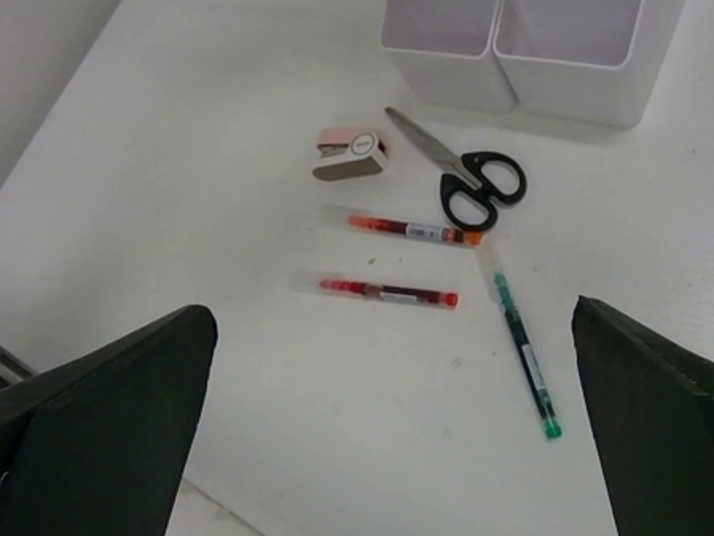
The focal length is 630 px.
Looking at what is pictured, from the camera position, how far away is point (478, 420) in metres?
0.405

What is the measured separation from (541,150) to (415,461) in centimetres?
23.6

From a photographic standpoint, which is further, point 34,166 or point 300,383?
point 34,166

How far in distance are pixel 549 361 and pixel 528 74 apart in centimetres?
19.3

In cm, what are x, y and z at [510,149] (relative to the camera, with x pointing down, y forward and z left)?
(-9.0, 46.4, -11.6)

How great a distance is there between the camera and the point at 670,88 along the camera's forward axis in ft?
1.376

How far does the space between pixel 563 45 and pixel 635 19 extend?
64mm

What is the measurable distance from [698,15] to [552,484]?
34.5 centimetres

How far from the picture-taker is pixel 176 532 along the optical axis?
1.589ft

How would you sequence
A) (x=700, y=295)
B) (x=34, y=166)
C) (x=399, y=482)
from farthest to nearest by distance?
1. (x=34, y=166)
2. (x=399, y=482)
3. (x=700, y=295)

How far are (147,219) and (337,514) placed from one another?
350mm

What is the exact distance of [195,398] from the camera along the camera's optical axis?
0.468 feet

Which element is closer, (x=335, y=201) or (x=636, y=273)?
(x=636, y=273)

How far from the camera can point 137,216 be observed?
0.641 meters

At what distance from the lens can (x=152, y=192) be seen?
2.117 ft

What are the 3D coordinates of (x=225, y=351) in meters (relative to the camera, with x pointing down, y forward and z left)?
(0.067, 0.526, 0.105)

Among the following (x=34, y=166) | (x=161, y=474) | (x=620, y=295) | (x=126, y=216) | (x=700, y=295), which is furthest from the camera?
(x=34, y=166)

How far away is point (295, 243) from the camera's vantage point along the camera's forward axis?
0.532 metres

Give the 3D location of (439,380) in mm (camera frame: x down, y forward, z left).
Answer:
(76, 428, -56)

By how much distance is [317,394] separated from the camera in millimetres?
470

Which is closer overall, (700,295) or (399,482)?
(700,295)

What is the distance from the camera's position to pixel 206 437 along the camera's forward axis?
503 mm

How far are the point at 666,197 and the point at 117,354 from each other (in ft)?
1.244
